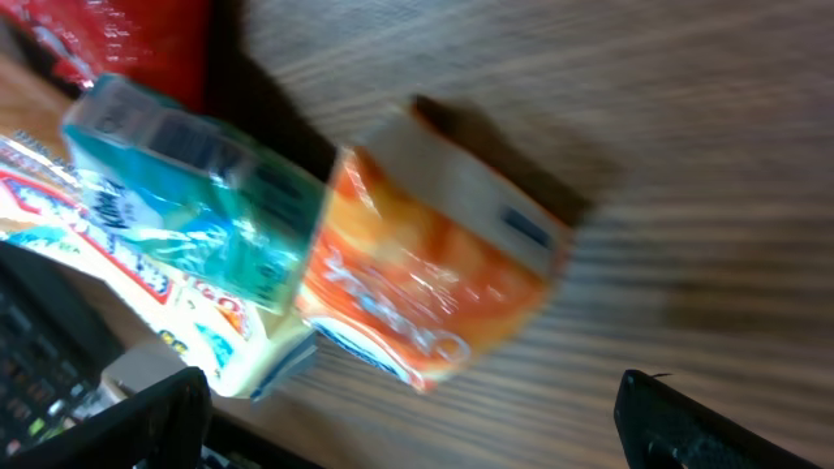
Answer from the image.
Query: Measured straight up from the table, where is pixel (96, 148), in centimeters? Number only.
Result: 4.3
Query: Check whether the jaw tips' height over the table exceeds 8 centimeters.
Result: no
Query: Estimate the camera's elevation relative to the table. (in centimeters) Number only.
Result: 8.8
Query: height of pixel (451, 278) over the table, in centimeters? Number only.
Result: 2.9
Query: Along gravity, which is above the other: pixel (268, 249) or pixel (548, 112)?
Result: pixel (268, 249)
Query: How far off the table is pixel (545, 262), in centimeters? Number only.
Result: 1.7
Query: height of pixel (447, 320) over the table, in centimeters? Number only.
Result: 3.0
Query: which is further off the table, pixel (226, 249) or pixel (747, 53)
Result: pixel (226, 249)
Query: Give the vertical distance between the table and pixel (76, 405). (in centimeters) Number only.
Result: 6.4
